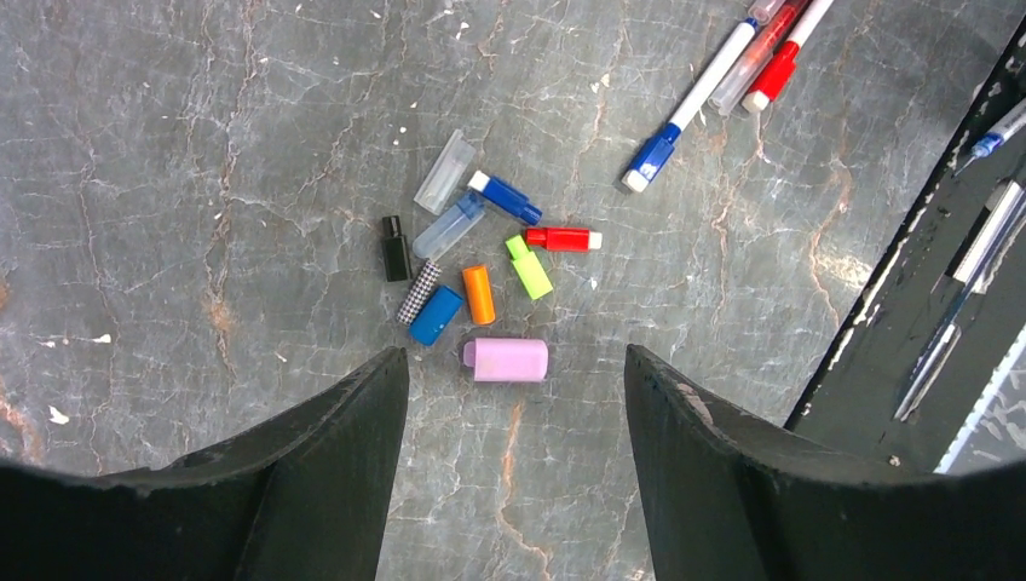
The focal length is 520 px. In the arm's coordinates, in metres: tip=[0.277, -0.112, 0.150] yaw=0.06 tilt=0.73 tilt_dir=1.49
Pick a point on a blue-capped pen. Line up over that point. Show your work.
Blue-capped pen: pixel (690, 109)
Going straight down, the gripper lands at: (485, 287)
Offset right in the image ≈ 0.112 m
Offset up in the image ≈ 0.093 m
Image right, in the arm's axes = (cos(yaw), sin(yaw)) = (cos(0.06), sin(0.06)) = (0.998, 0.060)
Image up, in the arm's axes = (-sin(yaw), cos(yaw)) = (-0.060, 0.998)
Move = offset right * image right + offset up * image up = 0.112 * (0.998, 0.060) + 0.093 * (-0.060, 0.998) = (0.106, 0.100) m
Goal = tip + move = (0.277, -0.112) + (0.106, 0.100) = (0.383, -0.012) m
Distance to move = sqrt(0.106^2 + 0.100^2) = 0.146 m
Already lined up (within 0.02 m)? 0.146 >= 0.02, so no
